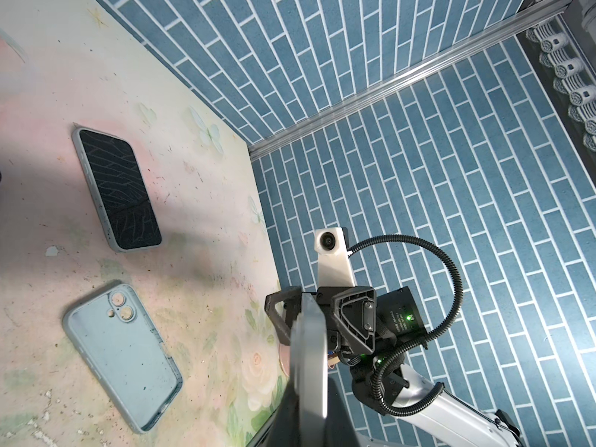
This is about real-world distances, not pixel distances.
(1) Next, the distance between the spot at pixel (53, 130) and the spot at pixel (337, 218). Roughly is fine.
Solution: approx. 25in
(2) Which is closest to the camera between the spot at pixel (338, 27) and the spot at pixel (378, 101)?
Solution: the spot at pixel (338, 27)
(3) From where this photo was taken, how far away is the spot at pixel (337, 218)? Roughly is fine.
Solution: approx. 31in
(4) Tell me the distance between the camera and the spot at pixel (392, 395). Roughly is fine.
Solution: approx. 12in
